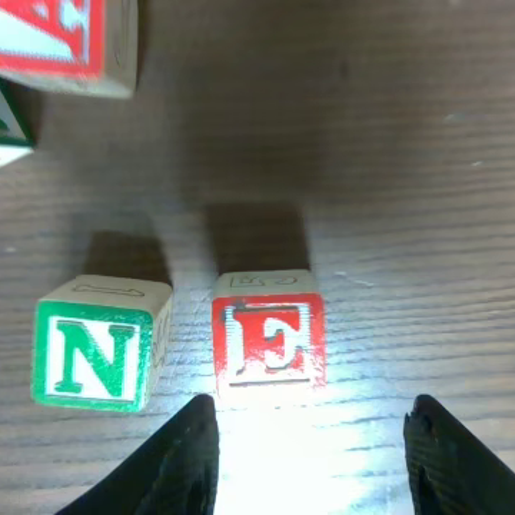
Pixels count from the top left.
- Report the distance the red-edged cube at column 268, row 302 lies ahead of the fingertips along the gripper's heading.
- 3.5 cm
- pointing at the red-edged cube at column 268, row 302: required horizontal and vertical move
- left: 1.0 cm, up: 0.7 cm
